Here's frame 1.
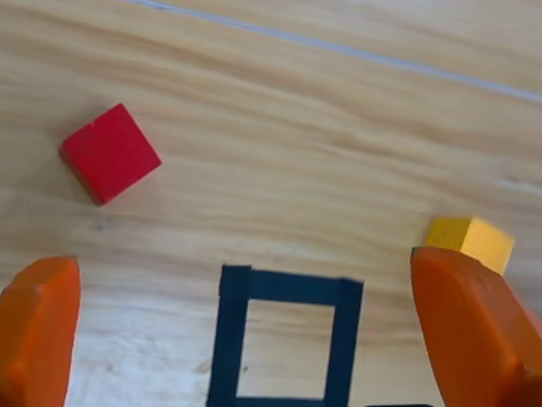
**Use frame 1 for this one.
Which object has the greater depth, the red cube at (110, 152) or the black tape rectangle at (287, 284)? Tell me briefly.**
The black tape rectangle, by depth.

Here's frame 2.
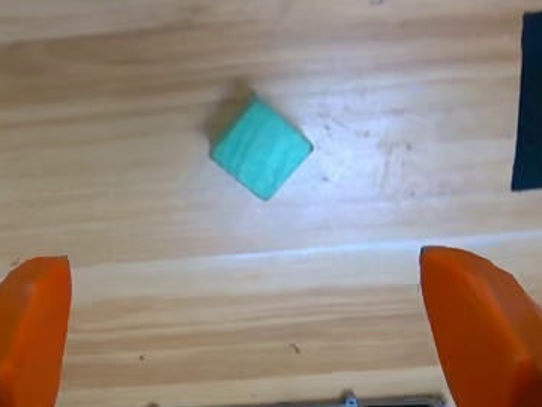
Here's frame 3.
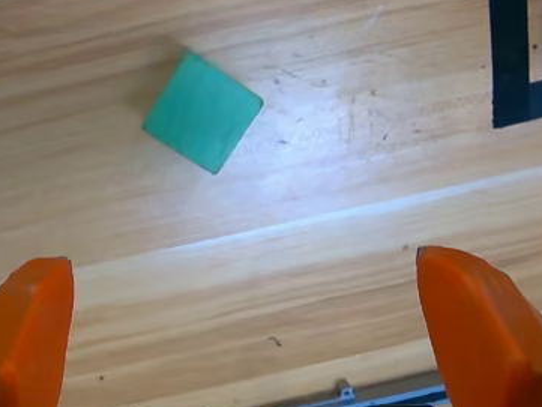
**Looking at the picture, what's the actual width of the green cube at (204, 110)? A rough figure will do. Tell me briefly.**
Just about 40 millimetres.

